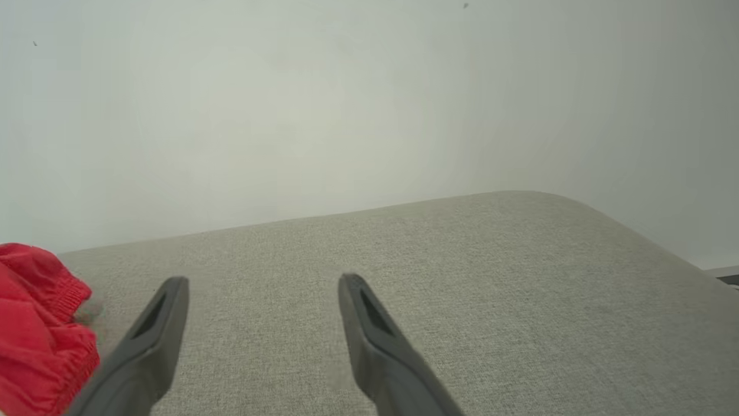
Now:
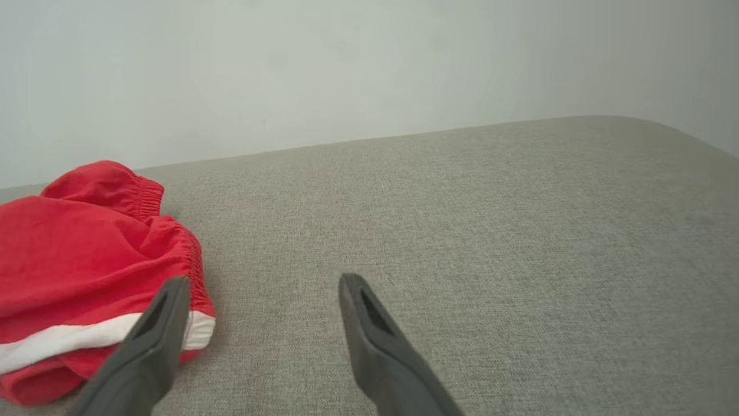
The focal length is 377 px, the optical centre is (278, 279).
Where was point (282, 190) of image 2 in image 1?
[214, 283]
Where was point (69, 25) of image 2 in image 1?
[9, 109]
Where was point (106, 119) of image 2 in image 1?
[48, 196]
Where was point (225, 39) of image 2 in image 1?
[166, 123]
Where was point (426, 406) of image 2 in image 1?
on the gripper
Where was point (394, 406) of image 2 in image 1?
on the gripper
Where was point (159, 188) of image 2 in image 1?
[83, 294]
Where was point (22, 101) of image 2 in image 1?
out of view
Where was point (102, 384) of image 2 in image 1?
on the gripper
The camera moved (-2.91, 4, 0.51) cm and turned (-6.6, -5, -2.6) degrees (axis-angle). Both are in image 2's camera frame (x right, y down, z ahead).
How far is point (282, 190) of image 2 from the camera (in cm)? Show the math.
Same point in image 1: (214, 283)
Lens distortion: small
Without the rotation = (214, 283) rotated by (6.6, 5, 2.6) degrees = (248, 237)
Disparity in y = 237 - 190 = 47 px
Pixels from centre = 237 - 279 = -42 px
Depth = (focal length * move down - pixels from centre * move ahead) / disparity = (377 * 4 - (-42) * 0.51) / 47 = (1508 - (-21.42)) / 47 = 1529.42 / 47 = 32.5 cm
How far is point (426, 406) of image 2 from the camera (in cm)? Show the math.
Same point in image 1: it moves with the camera, so can't triangulate
Depth by eye: about 6.9 cm
